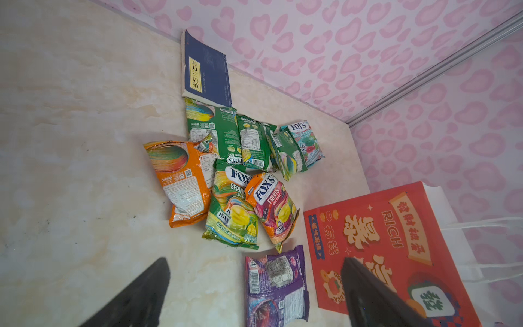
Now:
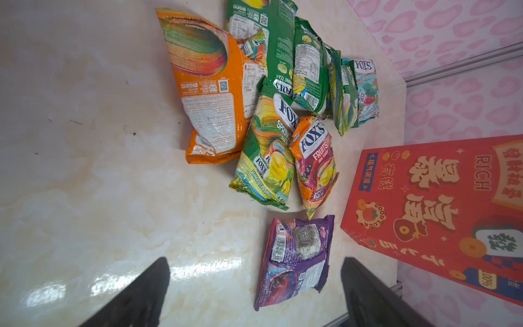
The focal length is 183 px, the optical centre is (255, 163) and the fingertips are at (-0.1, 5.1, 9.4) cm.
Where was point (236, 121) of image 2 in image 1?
[201, 191]
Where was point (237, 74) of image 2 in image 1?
[196, 163]
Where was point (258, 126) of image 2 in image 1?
[216, 191]
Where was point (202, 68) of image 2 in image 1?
[173, 167]
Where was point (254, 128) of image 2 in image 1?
[214, 193]
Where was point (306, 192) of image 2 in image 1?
[268, 230]
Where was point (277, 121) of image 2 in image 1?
[231, 184]
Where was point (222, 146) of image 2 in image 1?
[194, 211]
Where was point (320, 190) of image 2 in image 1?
[281, 226]
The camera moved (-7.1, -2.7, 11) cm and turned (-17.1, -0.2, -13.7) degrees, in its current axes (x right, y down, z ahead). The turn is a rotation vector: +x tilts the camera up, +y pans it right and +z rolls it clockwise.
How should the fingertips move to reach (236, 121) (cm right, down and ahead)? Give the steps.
In image 1: (201, 191)
Lens distortion: small
Corrected for the turn = (201, 191) rotated by (17.1, 0.2, 13.7) degrees = (203, 123)
Shift in x = 203 - 236 = -33 px
Pixels from centre = 203 - 255 = -52 px
Depth = (focal length * move right - pixels from centre * move ahead) / shift = (183 * (-7.1) - (-52) * 11) / (-33) = (-1299.3 - (-572)) / (-33) = -727.3 / (-33) = 22.0 cm
Right of the camera ≈ -2.2 cm
Down from the camera ≈ -4.7 cm
From the fingertips = (right, down, depth) - fingertips = (-2.2, -4.7, 22.0) - (-0.1, 5.1, 9.4) = (-2.1, -9.8, 12.6) cm
Is that point where the fingertips would close? no
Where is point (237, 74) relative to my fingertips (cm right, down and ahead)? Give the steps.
In image 1: (196, 163)
Lens distortion: small
Corrected for the turn = (196, 163) rotated by (17.1, 0.2, 13.7) degrees = (202, 92)
Shift in x = 202 - 237 = -35 px
Pixels from centre = 202 - 255 = -53 px
Depth = (focal length * move right - pixels from centre * move ahead) / shift = (183 * (-7.1) - (-53) * 11) / (-35) = (-1299.3 - (-583)) / (-35) = -716.3 / (-35) = 20.5 cm
Right of the camera ≈ -1.9 cm
Down from the camera ≈ -9.3 cm
From the fingertips = (right, down, depth) - fingertips = (-1.9, -9.3, 20.5) - (-0.1, 5.1, 9.4) = (-1.8, -14.4, 11.1) cm
Is that point where the fingertips would close? no
